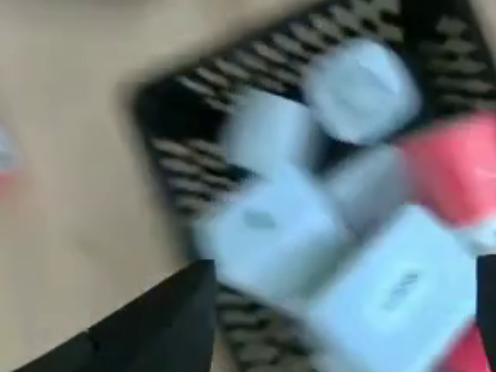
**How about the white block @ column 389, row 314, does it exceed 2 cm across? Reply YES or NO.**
YES

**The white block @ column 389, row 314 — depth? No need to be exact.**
16 cm

